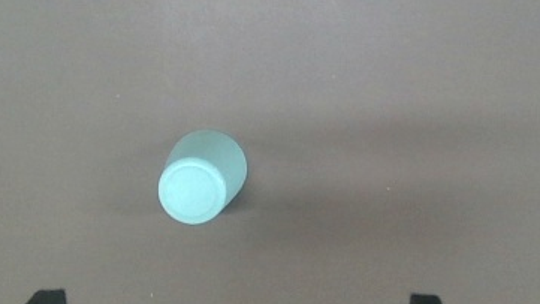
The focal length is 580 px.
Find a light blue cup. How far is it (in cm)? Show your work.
Location: (207, 168)
Opposite edges: (170, 156), (232, 197)
Apparent size = √((232 − 170)² + (197 − 156)²) = 74 px
Physical size ≈ 6.2 cm
Distance from the camera = focal length × physical size / apparent size = 580 × 6.2 / 74 = 48.6 cm
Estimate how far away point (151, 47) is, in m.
0.54
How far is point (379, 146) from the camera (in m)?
0.54
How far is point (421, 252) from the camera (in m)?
0.55
